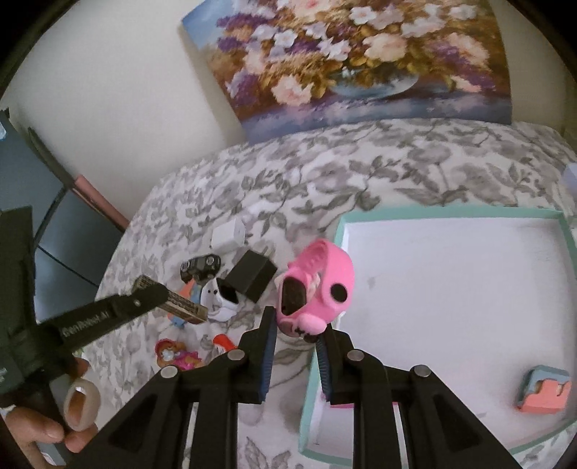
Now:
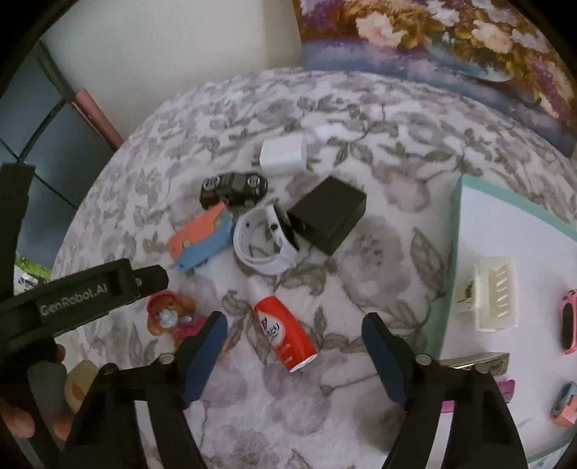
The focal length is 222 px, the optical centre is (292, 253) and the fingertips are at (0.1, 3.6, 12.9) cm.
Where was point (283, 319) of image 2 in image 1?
[227, 347]
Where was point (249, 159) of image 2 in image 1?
[208, 243]
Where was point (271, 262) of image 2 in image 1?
[218, 313]
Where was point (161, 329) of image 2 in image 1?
[165, 363]
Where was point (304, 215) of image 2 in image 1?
[232, 281]
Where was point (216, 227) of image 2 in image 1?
[191, 295]
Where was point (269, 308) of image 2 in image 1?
[219, 341]
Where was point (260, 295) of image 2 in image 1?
[216, 334]
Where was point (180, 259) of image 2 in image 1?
[174, 319]
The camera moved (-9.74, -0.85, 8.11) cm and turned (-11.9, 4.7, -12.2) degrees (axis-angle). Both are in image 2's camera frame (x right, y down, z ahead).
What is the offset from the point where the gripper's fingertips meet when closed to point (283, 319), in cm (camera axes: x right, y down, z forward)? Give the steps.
Same point in image 1: (227, 347)
Lens distortion: too large to triangulate
Depth by eye ≈ 14.1 cm
Right of the camera = (x − centre x) × depth ÷ focal length = (283 − 292) × 14.1 ÷ 222 = -0.6 cm
Down from the camera = (y − centre y) × depth ÷ focal length = (319 − 253) × 14.1 ÷ 222 = 4.2 cm
Offset = (right, down, depth) − fingertips = (-0.6, 4.2, 14.1) − (0.1, 3.6, 12.9) = (-0.7, 0.6, 1.2) cm
Would closing now pinch that exact spot? maybe
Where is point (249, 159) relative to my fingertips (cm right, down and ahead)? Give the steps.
Same point in image 1: (208, 243)
Lens distortion: small
Without the rotation = (208, 243) rotated by (11.9, -4.7, 12.2) degrees = (192, 173)
Parallax in x = 192 − 249 = -57 px
Pixels from centre = 192 − 292 = -100 px
Depth = (focal length × move right − pixels from centre × move ahead) ÷ parallax = (222 × (-9.74) − (-100) × 8.11) ÷ (-57) = (-2162.28 − (-811)) ÷ (-57) = -1351.28 ÷ (-57) = 23.7 cm
Right of the camera ≈ -5.0 cm
Down from the camera ≈ -10.9 cm
Offset = (right, down, depth) − fingertips = (-5.0, -10.9, 23.7) − (0.1, 3.6, 12.9) = (-5.1, -14.5, 10.8) cm
Would closing now pinch that exact spot? no
